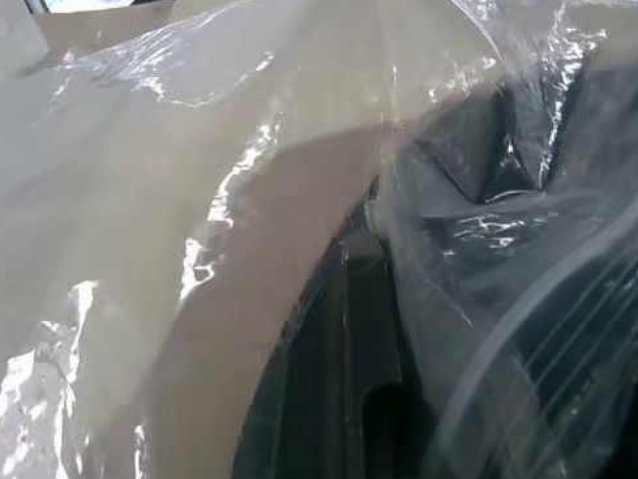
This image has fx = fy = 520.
The spot at [329, 306] has a depth from the camera of 75 millimetres.
The actual distance between the spot at [329, 306] and the spot at [9, 22] is close to 341 millimetres.
The spot at [313, 410] lies at roughly 63 millimetres from the camera.
